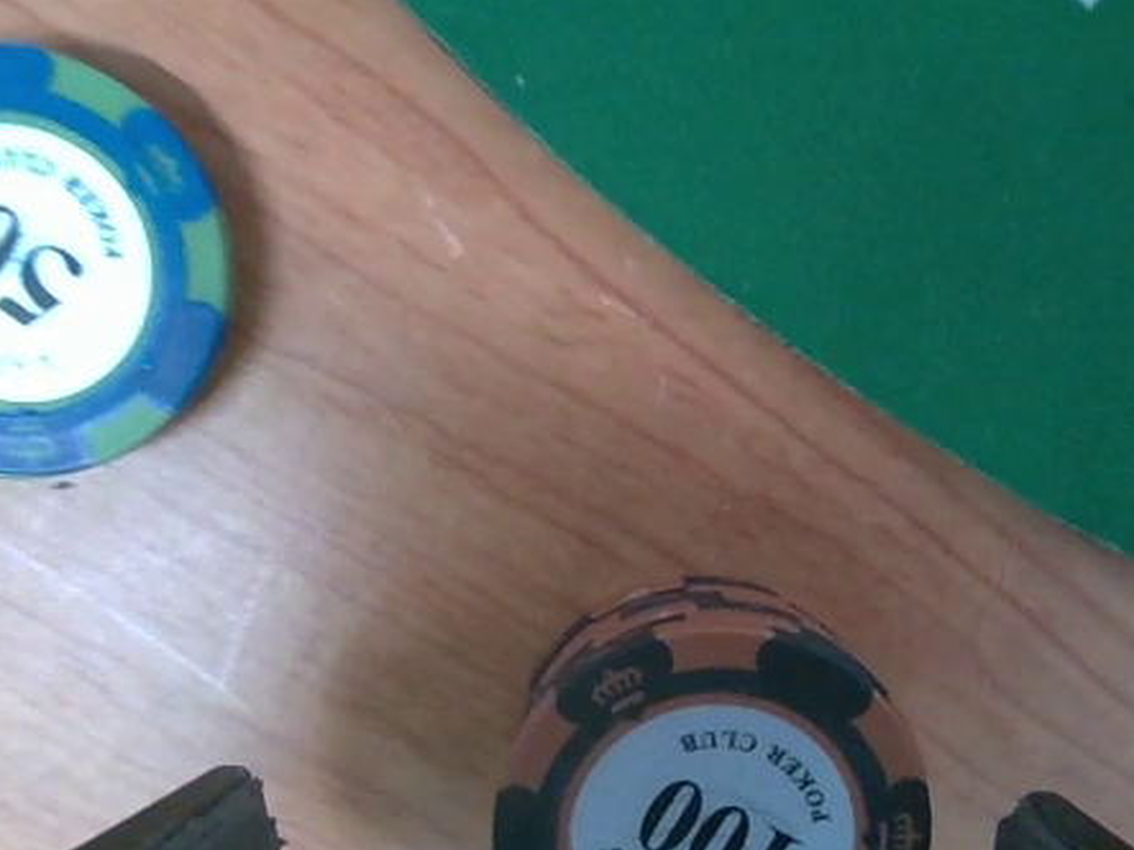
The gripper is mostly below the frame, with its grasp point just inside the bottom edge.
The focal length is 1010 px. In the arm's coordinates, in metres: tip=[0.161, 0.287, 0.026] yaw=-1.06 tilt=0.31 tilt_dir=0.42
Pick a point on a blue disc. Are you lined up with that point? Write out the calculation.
Blue disc: at (26, 277)
Spot straight below the gripper: (644, 842)
Offset right in the image ≈ -0.058 m
Offset up in the image ≈ 0.053 m
Image right, in the arm's axes = (cos(yaw), sin(yaw)) = (cos(-1.06), sin(-1.06)) = (0.489, -0.872)
Image up, in the arm's axes = (-sin(yaw), cos(yaw)) = (0.872, 0.489)
Move = offset right × image right + offset up × image up = -0.058 × (0.489, -0.872) + 0.053 × (0.872, 0.489) = (0.018, 0.076) m
Target = tip + move = (0.161, 0.287) + (0.018, 0.076) = (0.179, 0.363) m
Length of the move = √(0.018² + 0.076²) = 0.078 m
Lined up (within 0.02 m)? 0.078 ≥ 0.02, so no
